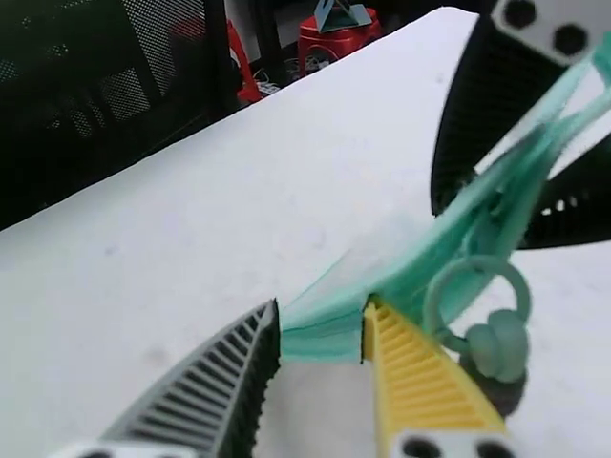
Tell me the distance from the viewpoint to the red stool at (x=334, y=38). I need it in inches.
The camera is 65.2 inches from the red stool at (x=334, y=38).
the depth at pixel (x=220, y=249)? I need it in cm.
Somewhere near 36.1 centimeters.
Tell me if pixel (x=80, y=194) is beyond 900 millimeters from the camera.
No.
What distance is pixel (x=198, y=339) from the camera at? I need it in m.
Pixel (x=198, y=339) sits about 0.298 meters away.
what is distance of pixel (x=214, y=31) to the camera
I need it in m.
That's 0.594 meters.
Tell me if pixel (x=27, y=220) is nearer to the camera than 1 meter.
Yes.
